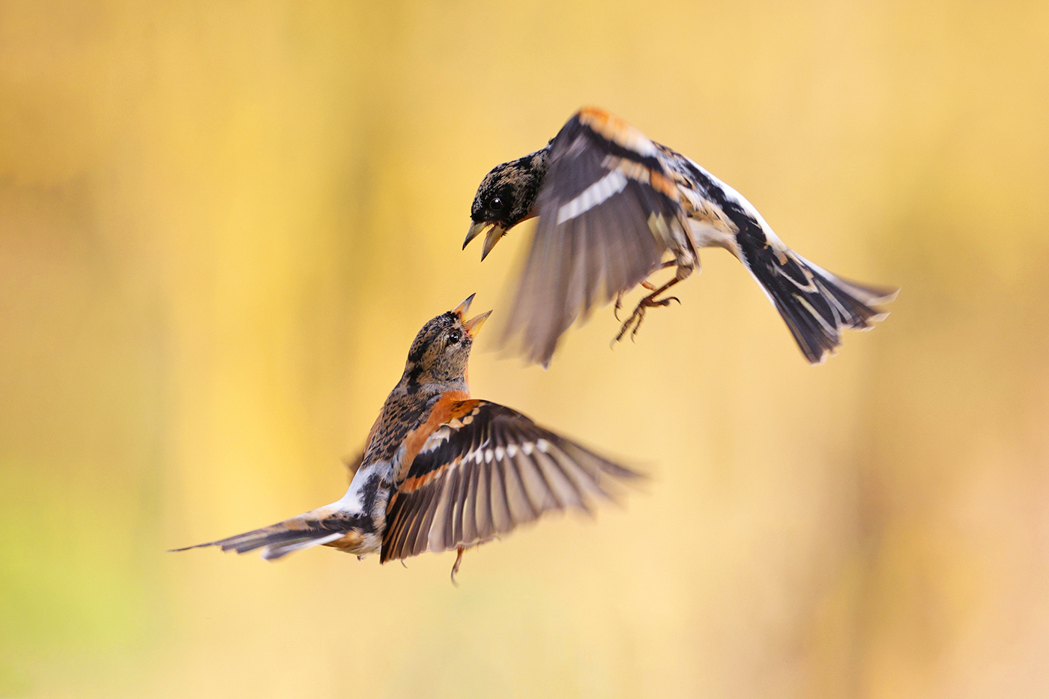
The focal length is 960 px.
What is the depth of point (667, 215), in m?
0.304
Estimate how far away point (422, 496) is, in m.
0.336
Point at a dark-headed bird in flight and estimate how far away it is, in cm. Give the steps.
Location: (642, 236)
Edge pixels: (475, 195), (891, 299)
Size in pixels = √((891 - 475)² + (299 - 195)²) = 429 px
Physical size ≈ 13.5 cm
Distance = focal length · physical size / size in pixels = 960 · 13.5 / 429 = 30.2 cm
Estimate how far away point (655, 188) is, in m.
0.304
